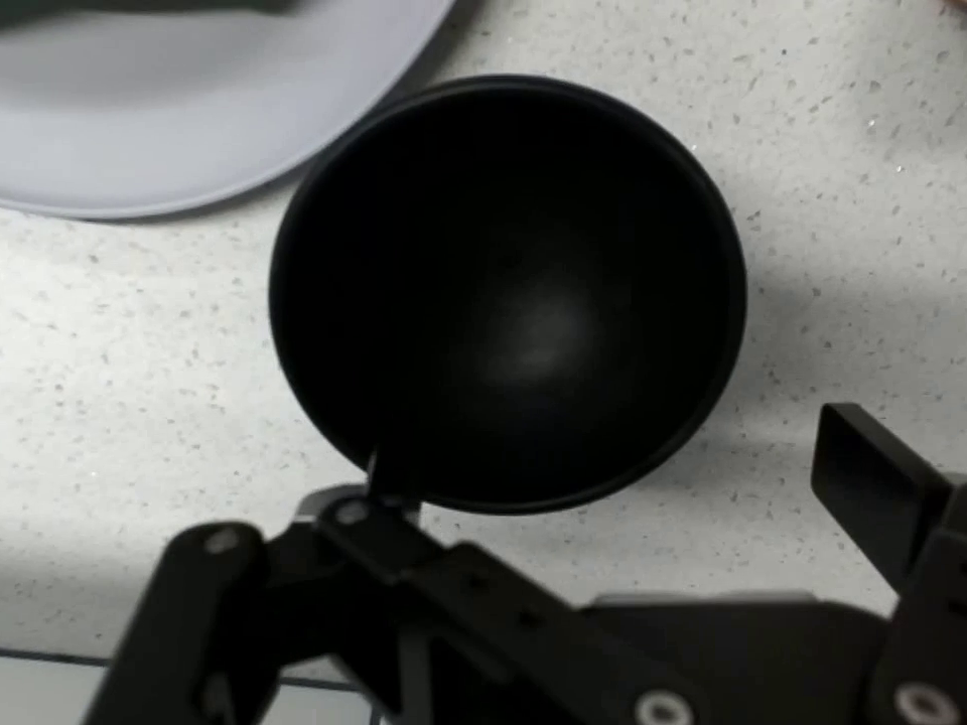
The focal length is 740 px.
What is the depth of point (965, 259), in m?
0.24
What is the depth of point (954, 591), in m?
0.08
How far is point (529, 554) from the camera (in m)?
0.30
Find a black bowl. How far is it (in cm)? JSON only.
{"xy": [507, 293], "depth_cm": 22.5}
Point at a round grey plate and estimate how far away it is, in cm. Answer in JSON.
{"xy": [91, 109], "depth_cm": 22.2}
